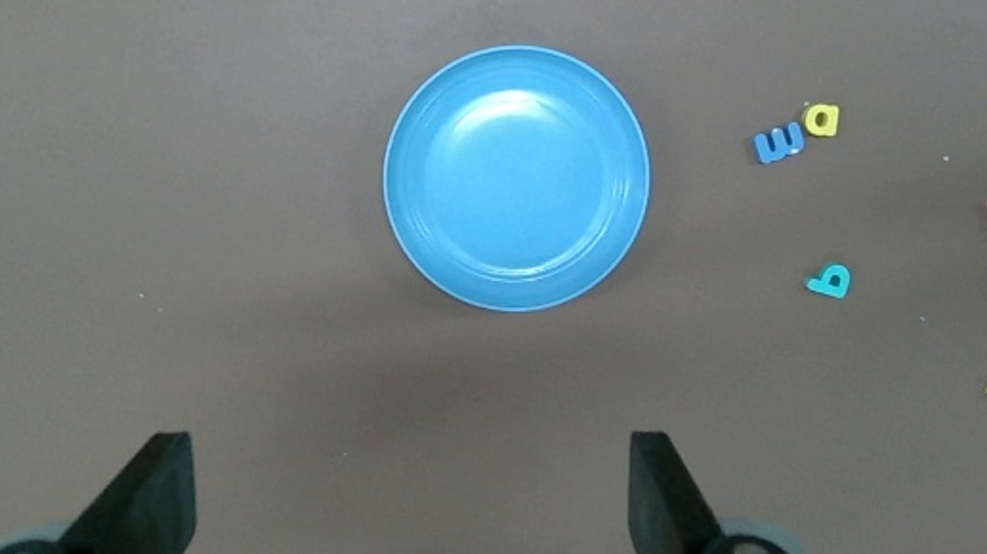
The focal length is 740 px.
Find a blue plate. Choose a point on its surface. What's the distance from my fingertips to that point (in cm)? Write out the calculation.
Where the fingertips would meet: pixel (414, 448), depth: about 16.4 cm
Blue plate: pixel (516, 170), depth: about 56.4 cm
Ahead = object depth - fingertip depth = 56.4 - 16.4 = 40.0 cm
Right of the fingertips: about 5.3 cm
Down from the fingertips: about -6.0 cm
Total distance = sqrt(ahead^2 + right^2 + down^2) = sqrt(40.0^2 + 5.3^2 + (-6.0)^2) = 40.8 cm
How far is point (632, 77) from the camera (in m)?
0.570
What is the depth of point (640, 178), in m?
0.552
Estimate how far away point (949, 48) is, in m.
0.575
